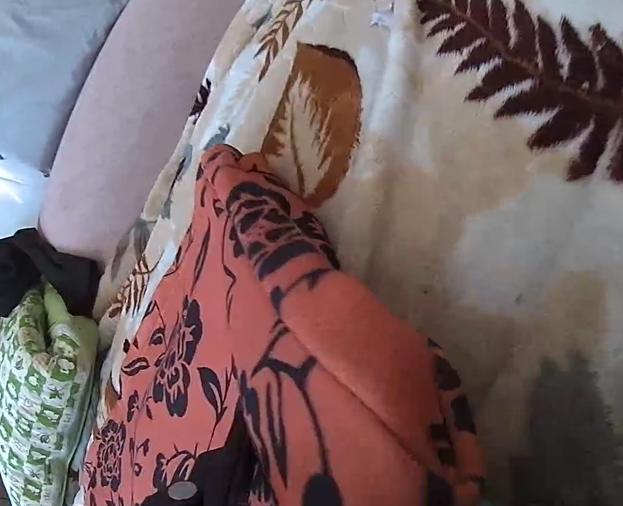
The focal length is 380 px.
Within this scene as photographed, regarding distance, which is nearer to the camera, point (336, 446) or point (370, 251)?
point (336, 446)

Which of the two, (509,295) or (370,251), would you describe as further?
(370,251)

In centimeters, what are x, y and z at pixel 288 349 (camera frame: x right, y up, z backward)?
(-0.6, -2.3, -8.9)

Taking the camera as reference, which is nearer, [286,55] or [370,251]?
[370,251]

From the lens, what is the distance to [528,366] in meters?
0.078

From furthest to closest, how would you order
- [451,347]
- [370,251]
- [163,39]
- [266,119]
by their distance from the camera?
[163,39], [266,119], [370,251], [451,347]

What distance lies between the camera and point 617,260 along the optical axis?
0.068m

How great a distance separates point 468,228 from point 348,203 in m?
0.064

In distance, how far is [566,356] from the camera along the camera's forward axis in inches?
2.78

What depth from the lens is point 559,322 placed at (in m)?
0.076

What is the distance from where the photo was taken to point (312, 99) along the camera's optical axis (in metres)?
0.230

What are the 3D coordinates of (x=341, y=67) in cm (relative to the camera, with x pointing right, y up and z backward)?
(1.9, 11.7, -21.5)

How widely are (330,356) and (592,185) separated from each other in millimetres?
83

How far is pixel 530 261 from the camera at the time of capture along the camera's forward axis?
3.47 inches

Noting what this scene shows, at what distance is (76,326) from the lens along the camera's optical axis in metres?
0.459

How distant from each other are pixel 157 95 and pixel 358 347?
0.457m

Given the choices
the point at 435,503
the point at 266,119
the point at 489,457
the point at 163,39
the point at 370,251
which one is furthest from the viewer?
the point at 163,39

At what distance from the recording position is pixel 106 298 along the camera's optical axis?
49.1 cm

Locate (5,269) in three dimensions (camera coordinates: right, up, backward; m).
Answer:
(-0.518, 0.000, -0.482)

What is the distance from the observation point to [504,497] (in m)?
0.068

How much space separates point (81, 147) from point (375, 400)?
537 millimetres

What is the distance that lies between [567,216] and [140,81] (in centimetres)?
48.8
